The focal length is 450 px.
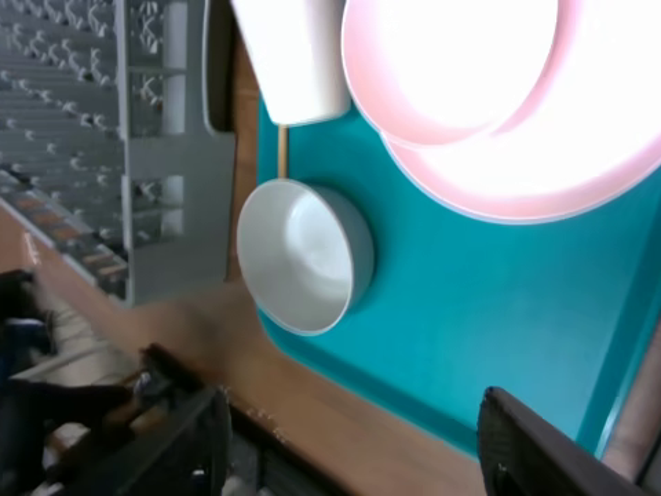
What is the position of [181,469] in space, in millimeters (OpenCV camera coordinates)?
(-24, 36, 73)

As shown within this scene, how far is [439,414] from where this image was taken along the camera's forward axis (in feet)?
1.124

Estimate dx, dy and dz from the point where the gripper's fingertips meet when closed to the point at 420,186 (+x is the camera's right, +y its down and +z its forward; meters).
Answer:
(0.054, -0.074, 0.190)

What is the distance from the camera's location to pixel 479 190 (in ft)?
0.884

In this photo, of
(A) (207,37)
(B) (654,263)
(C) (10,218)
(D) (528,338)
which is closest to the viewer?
(B) (654,263)

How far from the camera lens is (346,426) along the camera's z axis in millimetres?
420

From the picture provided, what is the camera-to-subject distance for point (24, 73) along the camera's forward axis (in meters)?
0.565

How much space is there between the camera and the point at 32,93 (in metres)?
0.571

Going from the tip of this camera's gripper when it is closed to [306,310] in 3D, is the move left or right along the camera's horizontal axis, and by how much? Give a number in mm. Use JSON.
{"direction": "left", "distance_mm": 24}

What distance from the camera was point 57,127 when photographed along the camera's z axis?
547 millimetres

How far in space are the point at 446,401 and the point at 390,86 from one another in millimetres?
233

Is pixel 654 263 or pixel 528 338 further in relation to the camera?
pixel 528 338

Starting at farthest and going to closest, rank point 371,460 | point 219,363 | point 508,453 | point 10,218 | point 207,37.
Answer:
point 10,218
point 219,363
point 371,460
point 207,37
point 508,453

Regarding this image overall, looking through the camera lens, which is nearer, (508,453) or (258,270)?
(508,453)

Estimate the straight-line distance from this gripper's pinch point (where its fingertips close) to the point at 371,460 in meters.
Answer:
0.355

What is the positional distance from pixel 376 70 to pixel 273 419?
0.381m

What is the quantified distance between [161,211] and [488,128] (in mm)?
285

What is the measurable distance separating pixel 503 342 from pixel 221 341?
0.334 meters

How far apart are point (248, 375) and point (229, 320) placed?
0.214 ft

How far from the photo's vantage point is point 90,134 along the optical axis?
0.532m

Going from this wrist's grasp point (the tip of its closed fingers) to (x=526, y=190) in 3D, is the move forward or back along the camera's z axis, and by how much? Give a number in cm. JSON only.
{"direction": "forward", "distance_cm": 15.9}

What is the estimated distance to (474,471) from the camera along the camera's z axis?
0.338m

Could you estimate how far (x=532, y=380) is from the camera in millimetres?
289

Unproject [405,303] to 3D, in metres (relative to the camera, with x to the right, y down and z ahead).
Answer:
(0.058, 0.043, 0.341)

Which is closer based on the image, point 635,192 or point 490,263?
point 635,192

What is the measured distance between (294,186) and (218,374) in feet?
0.984

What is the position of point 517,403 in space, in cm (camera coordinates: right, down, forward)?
(3.5, 2.9, 8.1)
